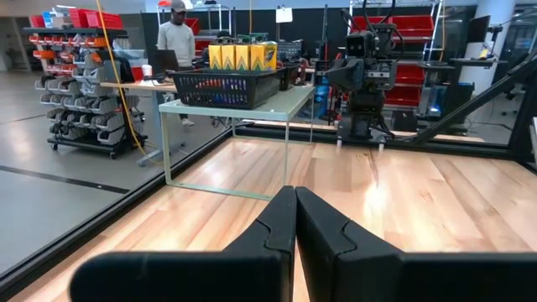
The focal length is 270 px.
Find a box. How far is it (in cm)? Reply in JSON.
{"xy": [215, 49], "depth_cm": 53.2}
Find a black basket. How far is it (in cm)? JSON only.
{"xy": [237, 89], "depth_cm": 41.4}
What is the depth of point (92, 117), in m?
2.675
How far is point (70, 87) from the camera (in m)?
2.560
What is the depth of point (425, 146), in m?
0.693
